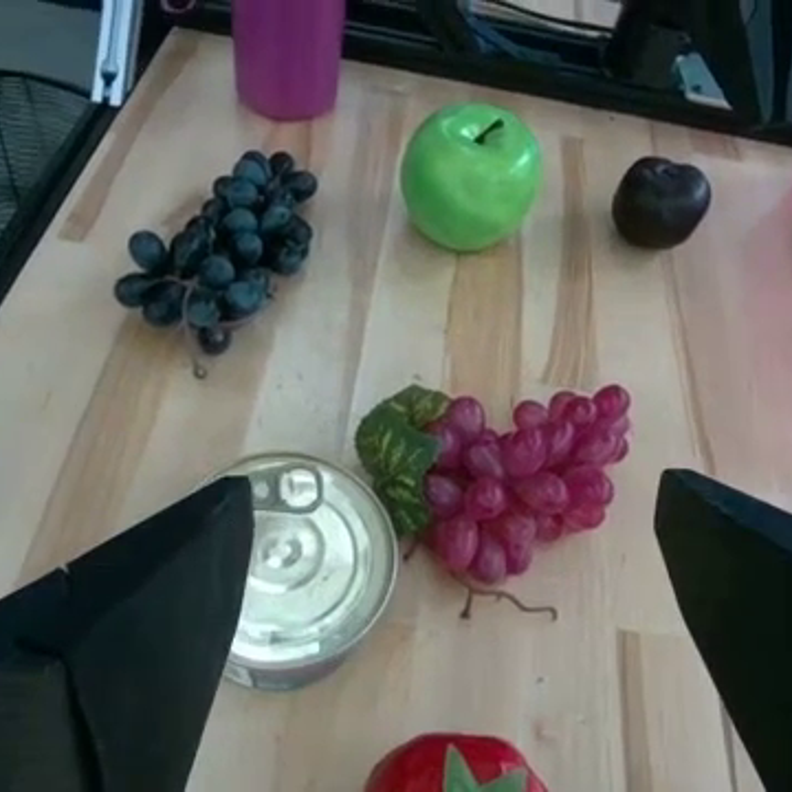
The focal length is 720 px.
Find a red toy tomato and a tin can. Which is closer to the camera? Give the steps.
Red toy tomato: at (443, 762), depth: about 21.9 cm
Tin can: at (322, 575), depth: about 26.8 cm
Depths: 21.9 < 26.8
Closer to the camera: red toy tomato
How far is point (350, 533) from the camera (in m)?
0.279
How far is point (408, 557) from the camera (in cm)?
31.5
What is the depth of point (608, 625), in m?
0.313
